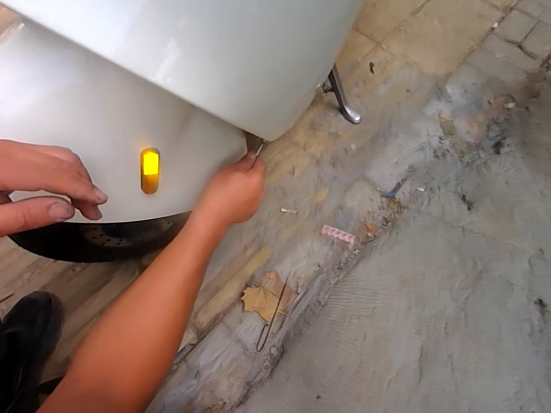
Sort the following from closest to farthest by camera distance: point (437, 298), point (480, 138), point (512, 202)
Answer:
point (437, 298) → point (512, 202) → point (480, 138)

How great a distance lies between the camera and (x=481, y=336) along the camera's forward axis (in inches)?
20.36

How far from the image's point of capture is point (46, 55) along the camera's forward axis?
0.29 m

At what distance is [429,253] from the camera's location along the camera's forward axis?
617 millimetres

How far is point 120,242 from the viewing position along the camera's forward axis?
0.52 m

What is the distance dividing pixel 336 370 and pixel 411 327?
0.17m

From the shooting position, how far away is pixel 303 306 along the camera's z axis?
1.967ft

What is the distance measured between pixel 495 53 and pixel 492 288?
830mm

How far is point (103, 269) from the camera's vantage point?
631 millimetres

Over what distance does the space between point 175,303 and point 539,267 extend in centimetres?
68.2

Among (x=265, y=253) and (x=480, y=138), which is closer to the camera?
(x=265, y=253)

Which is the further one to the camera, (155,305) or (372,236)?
(372,236)

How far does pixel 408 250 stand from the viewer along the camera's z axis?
0.63m

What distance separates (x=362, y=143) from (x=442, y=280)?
1.293 feet

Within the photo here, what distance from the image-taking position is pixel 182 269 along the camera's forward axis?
32.0cm

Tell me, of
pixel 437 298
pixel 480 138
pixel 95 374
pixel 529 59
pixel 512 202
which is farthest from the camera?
pixel 529 59

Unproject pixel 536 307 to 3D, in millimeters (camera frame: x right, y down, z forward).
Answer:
(484, 187, 522)

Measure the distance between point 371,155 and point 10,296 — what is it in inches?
35.32

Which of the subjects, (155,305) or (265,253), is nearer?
(155,305)

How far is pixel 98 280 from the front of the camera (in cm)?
62.3

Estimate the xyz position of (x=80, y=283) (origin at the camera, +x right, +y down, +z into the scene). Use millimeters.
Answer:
(-427, 170, 618)

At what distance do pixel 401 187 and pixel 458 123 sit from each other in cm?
28.8

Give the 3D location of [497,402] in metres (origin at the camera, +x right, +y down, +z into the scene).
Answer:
(0.363, 0.321, 0.461)
